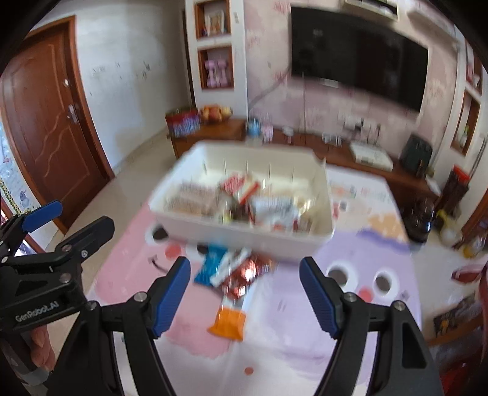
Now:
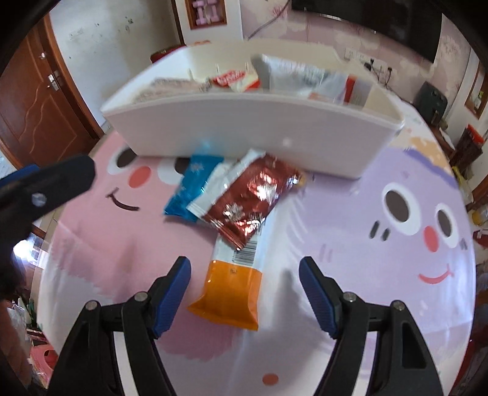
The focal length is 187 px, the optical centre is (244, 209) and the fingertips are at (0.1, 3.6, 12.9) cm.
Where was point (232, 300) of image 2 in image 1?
[230, 326]
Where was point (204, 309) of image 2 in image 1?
[216, 330]
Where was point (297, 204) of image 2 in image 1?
[268, 278]
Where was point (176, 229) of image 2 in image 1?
[201, 290]
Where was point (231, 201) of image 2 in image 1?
[232, 278]
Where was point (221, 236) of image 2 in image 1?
[226, 296]
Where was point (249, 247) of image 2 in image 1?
[240, 301]
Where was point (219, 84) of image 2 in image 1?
[226, 192]
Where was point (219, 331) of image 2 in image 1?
[222, 342]
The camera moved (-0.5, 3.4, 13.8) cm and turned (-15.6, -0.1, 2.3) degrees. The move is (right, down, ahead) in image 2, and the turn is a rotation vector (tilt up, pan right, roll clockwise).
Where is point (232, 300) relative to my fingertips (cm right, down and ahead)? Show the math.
In image 1: (230, 326)
Lens distortion: too large to triangulate
Estimated depth ≈ 11.3 cm
Right of the camera ≈ -0.8 cm
Down from the camera ≈ 6.0 cm
From the fingertips = (right, down, depth) − fingertips = (-0.8, 6.0, 11.3) − (0.1, 3.6, 12.9) = (-0.9, 2.4, -1.6) cm
Between the fingers? no
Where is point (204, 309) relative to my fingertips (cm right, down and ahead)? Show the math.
In image 1: (216, 330)
Lens distortion: too large to triangulate
Estimated depth ≈ 11.3 cm
Right of the camera ≈ -2.7 cm
Down from the camera ≈ 6.9 cm
From the fingertips = (right, down, depth) − fingertips = (-2.7, 6.9, 11.3) − (0.1, 3.6, 12.9) = (-2.8, 3.3, -1.6) cm
Between the fingers? no
